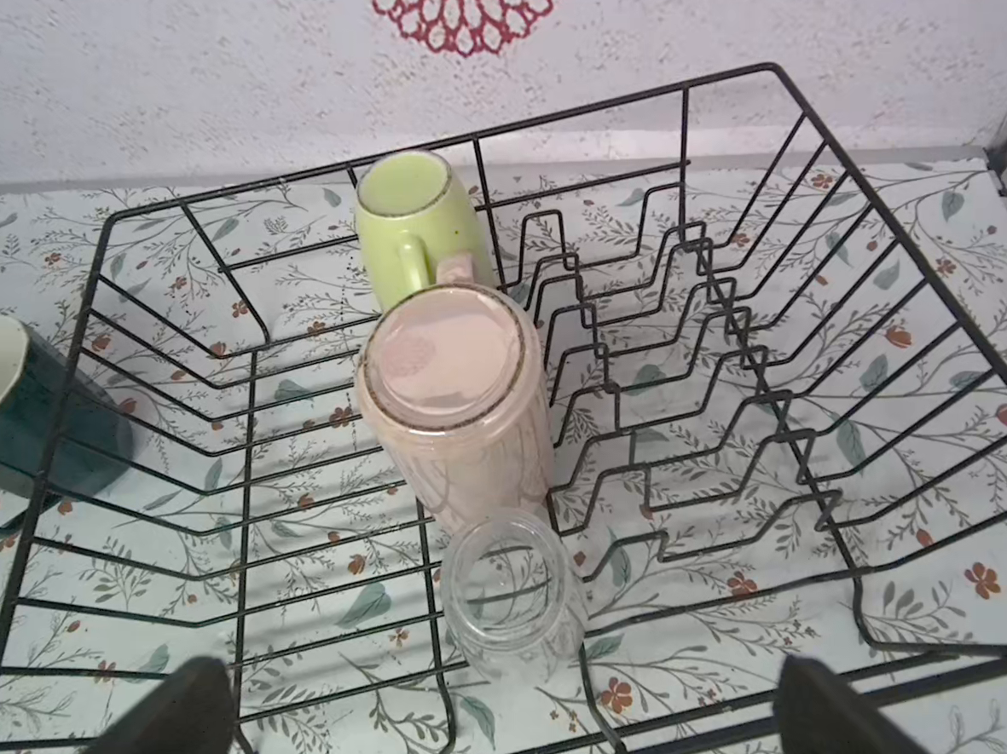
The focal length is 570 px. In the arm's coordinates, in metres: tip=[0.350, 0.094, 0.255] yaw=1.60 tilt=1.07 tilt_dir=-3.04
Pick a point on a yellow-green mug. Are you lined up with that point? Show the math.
Yellow-green mug: pixel (419, 224)
Spot straight below the gripper: (566, 749)
Gap right in the picture ≈ -0.059 m
Gap up in the picture ≈ 0.229 m
Picture right, in the arm's axes = (cos(yaw), sin(yaw)) = (cos(1.60), sin(1.60)) = (-0.029, 1.000)
Picture up, in the arm's axes = (-sin(yaw), cos(yaw)) = (-1.000, -0.029)
Move = gap right * picture right + gap up * picture up = -0.059 * (-0.029, 1.000) + 0.229 * (-1.000, -0.029) = (-0.227, -0.066) m
Target = tip + move = (0.350, 0.094) + (-0.227, -0.066) = (0.123, 0.028) m
Distance to move = sqrt((-0.227)^2 + (-0.066)^2) = 0.236 m
Lined up (within 0.02 m)? 0.236 >= 0.02, so no
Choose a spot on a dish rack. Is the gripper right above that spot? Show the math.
Dish rack: pixel (771, 355)
Spot straight below the gripper: (566, 749)
Gap right in the picture ≈ 0.157 m
Gap up in the picture ≈ 0.214 m
Picture right, in the arm's axes = (cos(yaw), sin(yaw)) = (cos(1.60), sin(1.60)) = (-0.029, 1.000)
Picture up, in the arm's axes = (-sin(yaw), cos(yaw)) = (-1.000, -0.029)
Move = gap right * picture right + gap up * picture up = 0.157 * (-0.029, 1.000) + 0.214 * (-1.000, -0.029) = (-0.219, 0.151) m
Target = tip + move = (0.350, 0.094) + (-0.219, 0.151) = (0.131, 0.245) m
Distance to move = sqrt((-0.219)^2 + 0.151^2) = 0.266 m
Lined up (within 0.02 m)? 0.266 >= 0.02, so no
